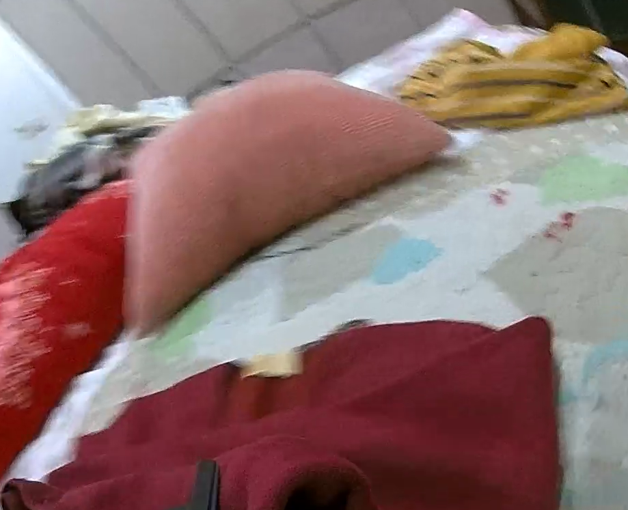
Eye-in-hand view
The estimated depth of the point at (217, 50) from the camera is 1.84 m.
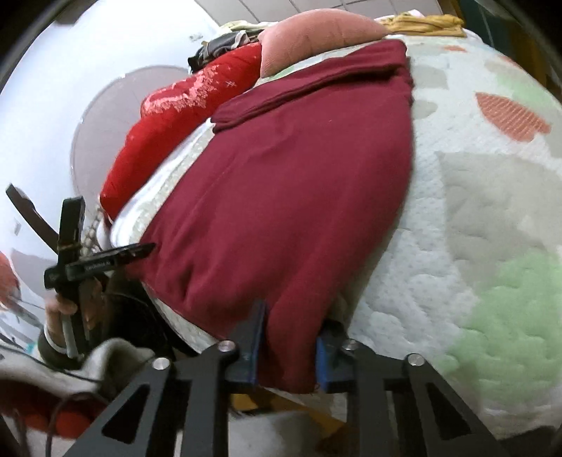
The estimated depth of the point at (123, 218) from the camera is 0.46 m.
